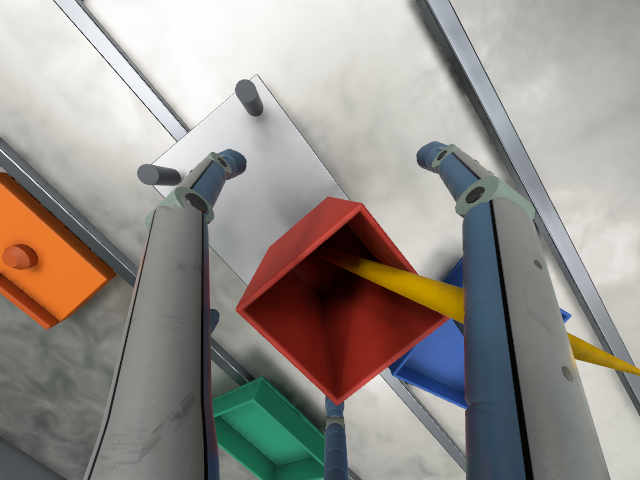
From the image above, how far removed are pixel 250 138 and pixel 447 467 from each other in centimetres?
53.5

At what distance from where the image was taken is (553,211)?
23.3cm

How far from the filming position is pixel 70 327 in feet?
1.006

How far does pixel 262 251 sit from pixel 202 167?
0.151 meters

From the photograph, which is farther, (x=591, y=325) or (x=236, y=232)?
(x=591, y=325)

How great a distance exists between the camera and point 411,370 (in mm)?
297

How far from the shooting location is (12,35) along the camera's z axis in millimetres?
214

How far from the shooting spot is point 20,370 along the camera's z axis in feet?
1.086

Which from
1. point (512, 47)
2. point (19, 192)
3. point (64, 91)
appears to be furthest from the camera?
point (19, 192)

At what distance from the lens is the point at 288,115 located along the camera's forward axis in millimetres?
226

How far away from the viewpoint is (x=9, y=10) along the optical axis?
20.8 cm

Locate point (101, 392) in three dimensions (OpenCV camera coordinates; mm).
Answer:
(-315, 220, 338)

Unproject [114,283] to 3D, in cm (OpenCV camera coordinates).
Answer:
(-25.0, 5.3, 28.6)

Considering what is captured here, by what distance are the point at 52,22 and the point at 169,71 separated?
0.107 m

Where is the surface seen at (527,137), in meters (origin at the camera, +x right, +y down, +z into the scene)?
(0.199, -0.098, 0.225)

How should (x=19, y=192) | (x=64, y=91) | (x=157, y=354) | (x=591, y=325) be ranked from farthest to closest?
(x=591, y=325) → (x=19, y=192) → (x=64, y=91) → (x=157, y=354)

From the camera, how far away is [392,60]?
0.690 ft

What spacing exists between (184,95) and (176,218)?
8.95 inches

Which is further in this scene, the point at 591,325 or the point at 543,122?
the point at 591,325

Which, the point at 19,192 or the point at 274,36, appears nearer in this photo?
the point at 274,36

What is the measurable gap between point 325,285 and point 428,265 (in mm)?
131

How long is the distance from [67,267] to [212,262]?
0.524 feet

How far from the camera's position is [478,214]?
6.1cm
